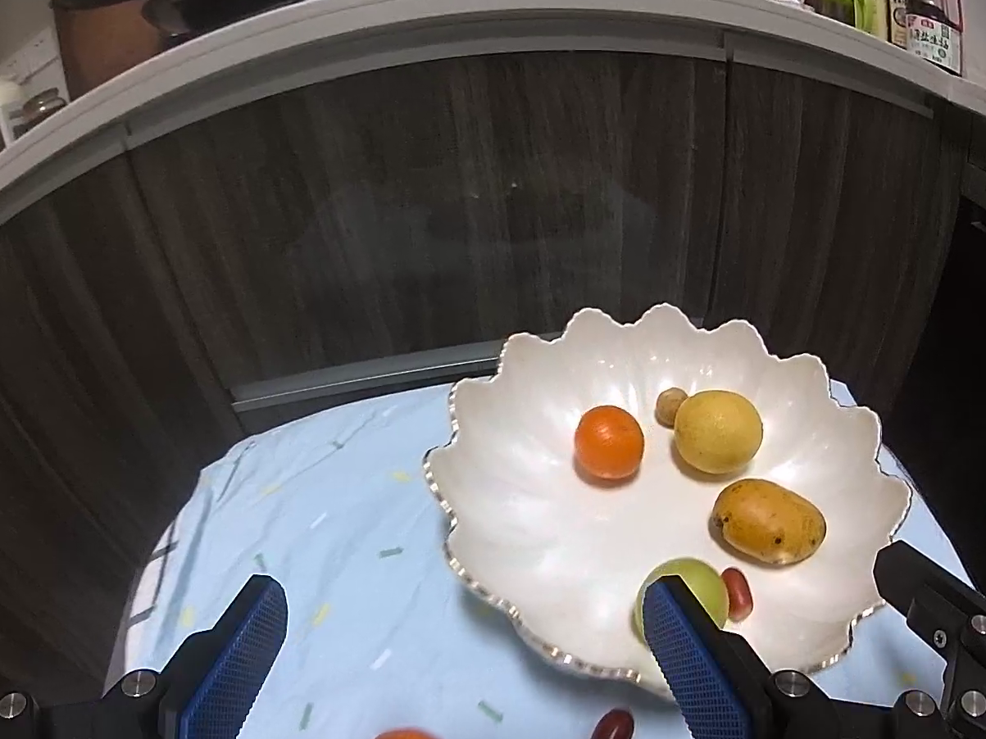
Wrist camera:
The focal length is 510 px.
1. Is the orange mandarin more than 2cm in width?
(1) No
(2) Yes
(2) Yes
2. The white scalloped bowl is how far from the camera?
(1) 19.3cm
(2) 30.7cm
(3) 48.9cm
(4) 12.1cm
(2) 30.7cm
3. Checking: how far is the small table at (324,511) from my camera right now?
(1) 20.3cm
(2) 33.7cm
(2) 33.7cm
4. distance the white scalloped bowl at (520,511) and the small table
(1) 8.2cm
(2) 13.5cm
(2) 13.5cm
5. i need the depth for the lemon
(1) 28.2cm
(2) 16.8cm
(1) 28.2cm
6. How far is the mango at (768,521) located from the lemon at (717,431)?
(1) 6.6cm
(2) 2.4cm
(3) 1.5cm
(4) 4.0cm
(1) 6.6cm
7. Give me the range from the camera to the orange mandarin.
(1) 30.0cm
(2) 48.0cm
(1) 30.0cm
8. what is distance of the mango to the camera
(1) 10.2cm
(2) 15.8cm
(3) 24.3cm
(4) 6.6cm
(3) 24.3cm
